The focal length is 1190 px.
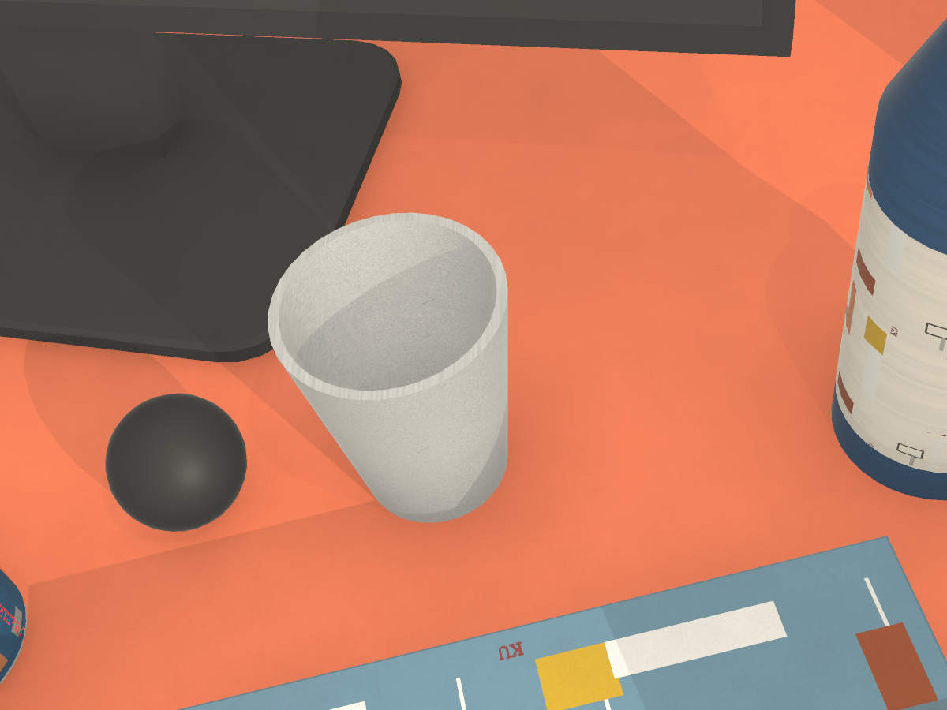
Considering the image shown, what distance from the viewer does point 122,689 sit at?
35.1 cm

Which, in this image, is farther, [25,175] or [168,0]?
[25,175]

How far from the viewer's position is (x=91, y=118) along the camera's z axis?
473 mm

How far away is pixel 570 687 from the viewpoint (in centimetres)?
29.1

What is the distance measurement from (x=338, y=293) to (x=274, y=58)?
199 millimetres

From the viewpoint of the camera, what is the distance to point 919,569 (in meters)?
0.34

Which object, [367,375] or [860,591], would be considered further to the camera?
[367,375]

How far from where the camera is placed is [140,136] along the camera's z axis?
47.4cm

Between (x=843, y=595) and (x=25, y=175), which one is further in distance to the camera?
(x=25, y=175)

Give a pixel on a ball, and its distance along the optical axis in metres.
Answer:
(176,462), 0.351 metres

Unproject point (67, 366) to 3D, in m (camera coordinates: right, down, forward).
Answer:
(-0.147, 0.004, 0.433)

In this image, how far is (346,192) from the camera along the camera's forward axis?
454 millimetres

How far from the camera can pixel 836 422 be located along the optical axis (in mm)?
364

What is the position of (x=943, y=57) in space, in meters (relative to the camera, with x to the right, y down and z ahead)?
(0.101, -0.064, 0.257)

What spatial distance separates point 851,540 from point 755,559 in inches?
1.11

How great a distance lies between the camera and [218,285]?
1.419 feet

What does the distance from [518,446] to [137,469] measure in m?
0.12

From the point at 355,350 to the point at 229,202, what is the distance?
0.407 ft
